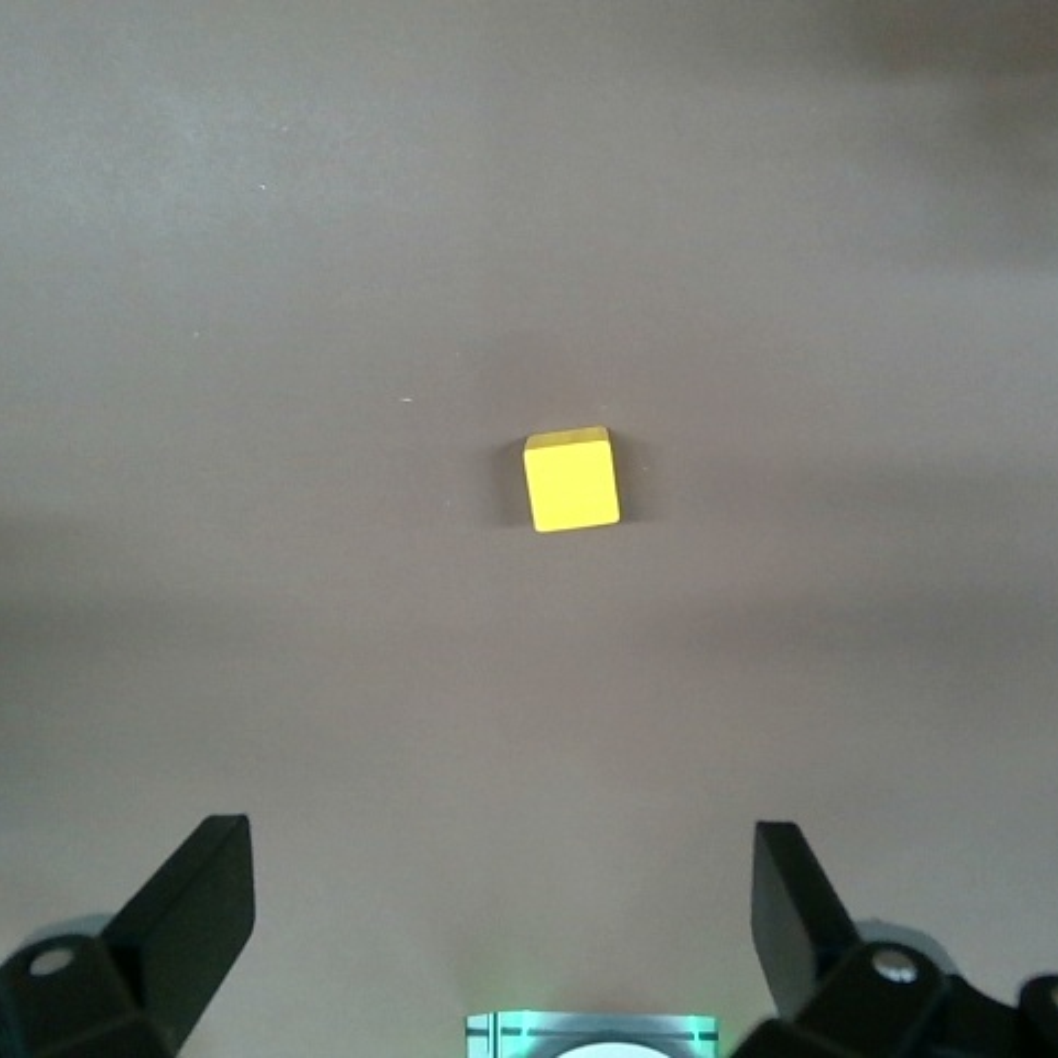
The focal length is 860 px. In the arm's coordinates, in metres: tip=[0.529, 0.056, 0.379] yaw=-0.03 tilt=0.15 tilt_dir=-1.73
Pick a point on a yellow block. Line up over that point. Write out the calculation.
Yellow block: at (569, 468)
Spot straight below the gripper: (552, 486)
Offset right in the picture: about 0.010 m
Offset up in the picture: about 0.010 m
Picture right, in the arm's axes = (cos(yaw), sin(yaw)) = (cos(-0.03), sin(-0.03)) = (1.000, -0.030)
Picture up, in the arm's axes = (-sin(yaw), cos(yaw)) = (0.030, 1.000)
Move = offset right * picture right + offset up * picture up = 0.010 * (1.000, -0.030) + 0.010 * (0.030, 1.000) = (0.010, 0.010) m
Goal = tip + move = (0.529, 0.056) + (0.010, 0.010) = (0.539, 0.066) m
Distance to move = sqrt(0.010^2 + 0.010^2) = 0.014 m
Lined up already (within 0.02 m)? 0.014 < 0.02, so yes
